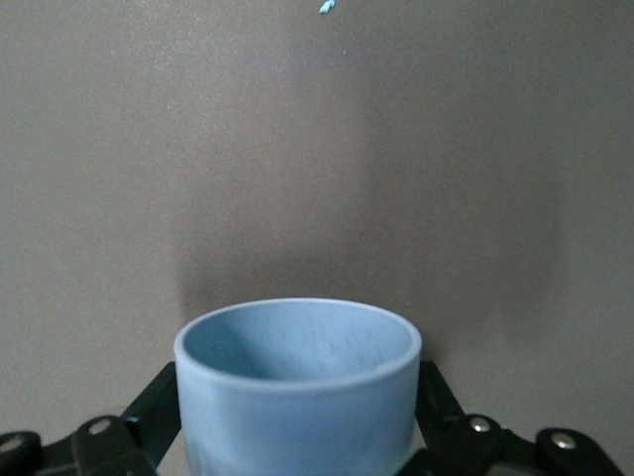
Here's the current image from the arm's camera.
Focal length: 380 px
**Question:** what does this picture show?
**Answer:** a light blue cup sits between the black fingers of a gripper over a plain grey surface, with a tiny light blue bit near the top edge.

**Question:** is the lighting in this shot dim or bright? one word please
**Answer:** dim

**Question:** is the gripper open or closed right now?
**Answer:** it's open, with its fingers spread apart around a cup.

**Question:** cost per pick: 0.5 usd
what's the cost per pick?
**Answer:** the cost per pick is 0.5 usd.

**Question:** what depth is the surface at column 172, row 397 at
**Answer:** roughly 13.4 cm

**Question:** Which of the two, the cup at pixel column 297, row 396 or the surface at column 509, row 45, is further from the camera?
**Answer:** the surface at column 509, row 45

